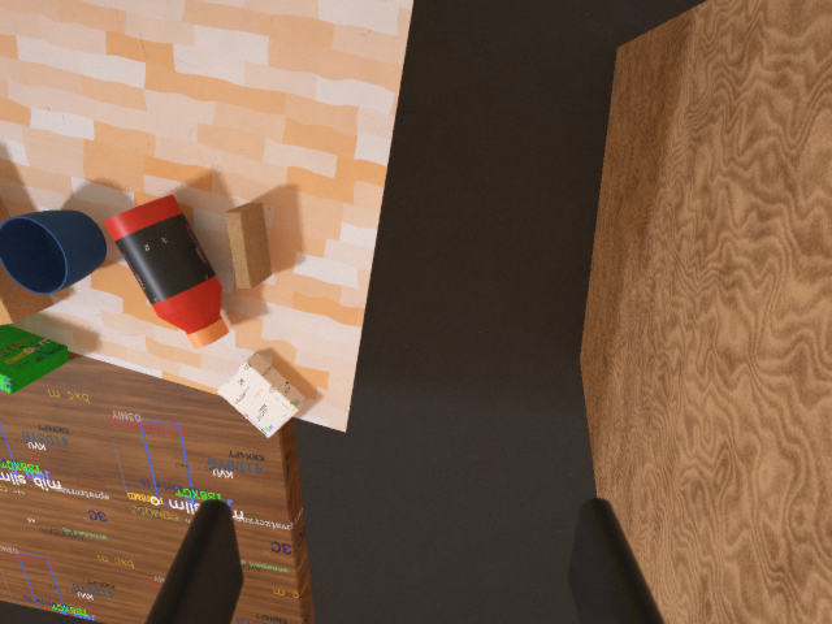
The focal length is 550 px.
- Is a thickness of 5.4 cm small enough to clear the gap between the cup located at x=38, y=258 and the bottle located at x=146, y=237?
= No
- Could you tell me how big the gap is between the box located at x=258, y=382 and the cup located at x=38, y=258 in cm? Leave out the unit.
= 14.1
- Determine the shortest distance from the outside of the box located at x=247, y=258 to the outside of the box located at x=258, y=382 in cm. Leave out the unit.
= 7.1
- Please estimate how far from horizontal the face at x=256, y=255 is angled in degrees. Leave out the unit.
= 90
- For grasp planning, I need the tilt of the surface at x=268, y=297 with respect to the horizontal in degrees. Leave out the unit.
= 0
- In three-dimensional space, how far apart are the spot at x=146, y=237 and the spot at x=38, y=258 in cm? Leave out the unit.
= 14.0
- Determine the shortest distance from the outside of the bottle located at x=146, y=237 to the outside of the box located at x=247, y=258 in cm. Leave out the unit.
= 2.3
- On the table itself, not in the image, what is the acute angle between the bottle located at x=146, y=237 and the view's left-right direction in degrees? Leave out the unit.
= 67
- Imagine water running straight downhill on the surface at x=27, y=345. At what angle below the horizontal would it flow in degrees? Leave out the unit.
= 90
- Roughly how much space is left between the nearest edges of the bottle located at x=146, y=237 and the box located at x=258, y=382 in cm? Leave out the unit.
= 2.8
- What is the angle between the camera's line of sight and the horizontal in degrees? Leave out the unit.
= 65
